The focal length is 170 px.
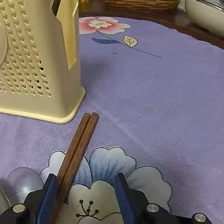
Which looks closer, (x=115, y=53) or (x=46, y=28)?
(x=46, y=28)

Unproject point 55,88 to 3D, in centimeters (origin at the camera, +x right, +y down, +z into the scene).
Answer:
(-4.9, -2.2, 13.9)

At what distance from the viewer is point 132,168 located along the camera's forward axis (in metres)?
0.136

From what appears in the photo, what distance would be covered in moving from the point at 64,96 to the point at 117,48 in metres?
0.189

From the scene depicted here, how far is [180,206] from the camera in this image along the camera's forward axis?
0.364 feet

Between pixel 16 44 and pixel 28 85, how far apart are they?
1.78 inches

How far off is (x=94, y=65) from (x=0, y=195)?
0.215 m

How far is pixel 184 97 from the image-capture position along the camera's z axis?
0.203m

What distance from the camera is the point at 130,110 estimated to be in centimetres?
18.4

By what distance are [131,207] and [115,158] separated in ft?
0.222

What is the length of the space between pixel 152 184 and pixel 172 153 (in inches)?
1.43

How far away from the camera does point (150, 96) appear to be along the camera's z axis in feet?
0.667

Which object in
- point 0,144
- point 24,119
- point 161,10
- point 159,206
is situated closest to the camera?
point 159,206

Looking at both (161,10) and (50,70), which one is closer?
(50,70)

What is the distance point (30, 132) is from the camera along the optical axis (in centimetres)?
15.9

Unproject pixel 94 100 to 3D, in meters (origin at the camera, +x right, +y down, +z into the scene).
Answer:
(-0.021, -0.014, 0.195)

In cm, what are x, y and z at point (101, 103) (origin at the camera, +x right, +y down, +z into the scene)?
(-1.2, -1.0, 19.2)

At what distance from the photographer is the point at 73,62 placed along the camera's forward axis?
157mm

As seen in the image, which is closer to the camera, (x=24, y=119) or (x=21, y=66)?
(x=21, y=66)

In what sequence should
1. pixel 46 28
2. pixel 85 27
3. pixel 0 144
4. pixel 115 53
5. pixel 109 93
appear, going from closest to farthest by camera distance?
pixel 46 28, pixel 0 144, pixel 109 93, pixel 115 53, pixel 85 27

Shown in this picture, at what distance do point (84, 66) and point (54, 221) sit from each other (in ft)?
0.709

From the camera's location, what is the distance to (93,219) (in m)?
0.105

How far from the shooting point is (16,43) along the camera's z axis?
105mm
